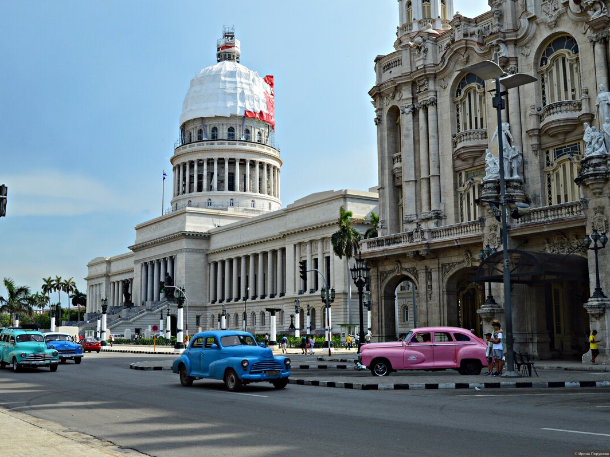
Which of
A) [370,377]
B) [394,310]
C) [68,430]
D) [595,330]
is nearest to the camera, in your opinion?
[68,430]

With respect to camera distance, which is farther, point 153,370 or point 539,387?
point 153,370

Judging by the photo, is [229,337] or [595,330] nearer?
[229,337]

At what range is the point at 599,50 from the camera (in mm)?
34269

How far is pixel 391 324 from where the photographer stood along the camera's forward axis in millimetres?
44402

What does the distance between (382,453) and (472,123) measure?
1358 inches

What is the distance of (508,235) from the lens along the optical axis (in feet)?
114

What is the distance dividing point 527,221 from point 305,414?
23089mm

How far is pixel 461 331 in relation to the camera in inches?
988

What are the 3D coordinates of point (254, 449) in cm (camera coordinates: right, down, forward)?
(-73, 318, 1016)

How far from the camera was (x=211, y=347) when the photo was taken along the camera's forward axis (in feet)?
68.9

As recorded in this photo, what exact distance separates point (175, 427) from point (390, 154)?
3743 cm

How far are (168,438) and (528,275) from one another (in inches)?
857

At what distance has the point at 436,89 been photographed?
1731 inches

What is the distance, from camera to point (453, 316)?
39.5m

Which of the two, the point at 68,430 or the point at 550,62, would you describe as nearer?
the point at 68,430

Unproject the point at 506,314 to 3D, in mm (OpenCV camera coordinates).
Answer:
(6895, 2952, 24244)

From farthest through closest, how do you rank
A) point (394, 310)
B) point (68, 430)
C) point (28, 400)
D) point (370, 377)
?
point (394, 310), point (370, 377), point (28, 400), point (68, 430)

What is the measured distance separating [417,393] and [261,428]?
25.8 feet

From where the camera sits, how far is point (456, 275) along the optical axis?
130 feet

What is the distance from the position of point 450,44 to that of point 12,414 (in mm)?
34844

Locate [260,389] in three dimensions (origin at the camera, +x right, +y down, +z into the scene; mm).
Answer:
(-1290, 4672, 20595)

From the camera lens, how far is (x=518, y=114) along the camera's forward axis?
38522 mm
